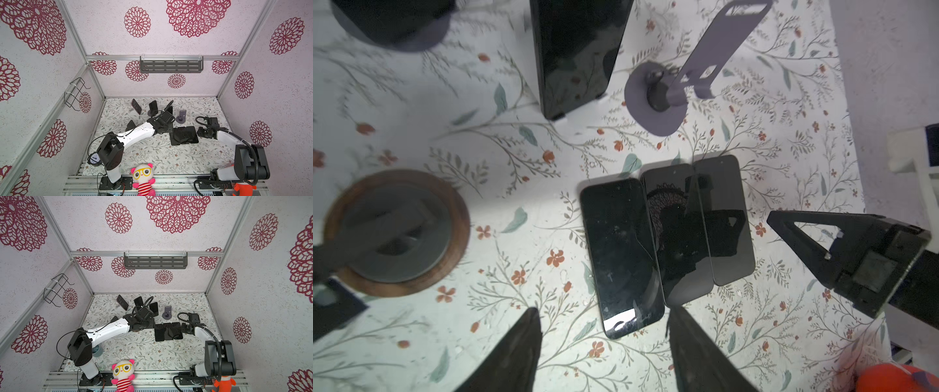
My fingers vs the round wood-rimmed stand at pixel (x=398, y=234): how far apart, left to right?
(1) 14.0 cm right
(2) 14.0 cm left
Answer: (2)
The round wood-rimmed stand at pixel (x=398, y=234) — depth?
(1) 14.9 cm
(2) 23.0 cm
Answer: (1)
